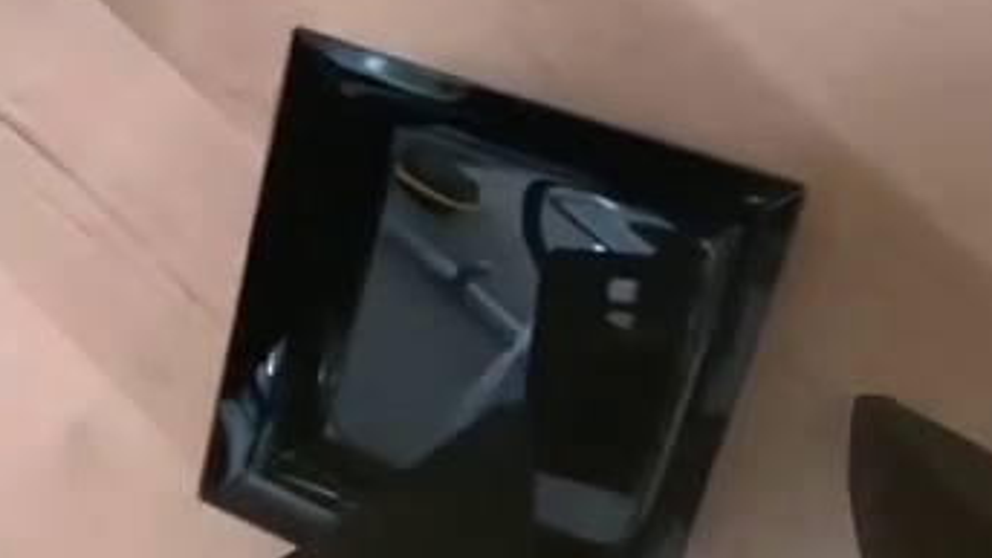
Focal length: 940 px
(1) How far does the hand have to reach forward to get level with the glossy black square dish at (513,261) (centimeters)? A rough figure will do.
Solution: About 1 cm, forward only.
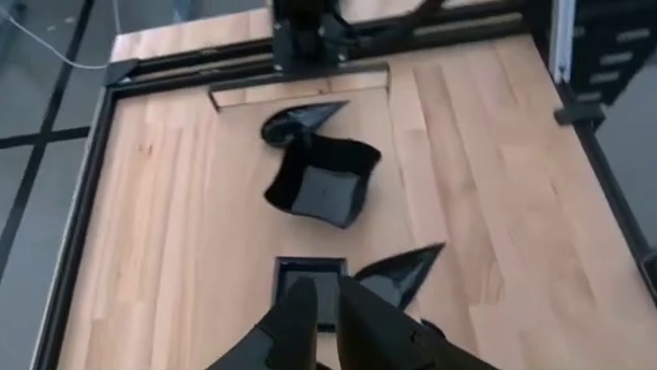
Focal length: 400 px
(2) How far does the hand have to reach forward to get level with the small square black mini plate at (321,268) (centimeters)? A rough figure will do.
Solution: About 22 cm, forward only.
